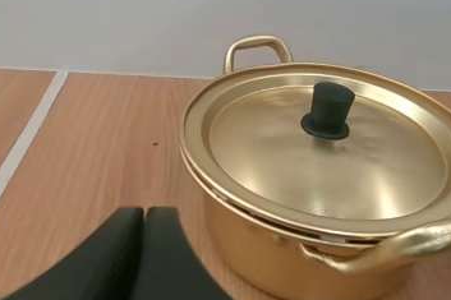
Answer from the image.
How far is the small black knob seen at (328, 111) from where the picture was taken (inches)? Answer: 10.6 inches
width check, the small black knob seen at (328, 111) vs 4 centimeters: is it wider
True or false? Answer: False
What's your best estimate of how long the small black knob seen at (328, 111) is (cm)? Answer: 3.2 centimeters
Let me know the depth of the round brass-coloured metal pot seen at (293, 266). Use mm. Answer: 244 millimeters
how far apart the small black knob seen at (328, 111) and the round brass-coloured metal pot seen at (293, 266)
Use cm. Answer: 8.3 centimeters
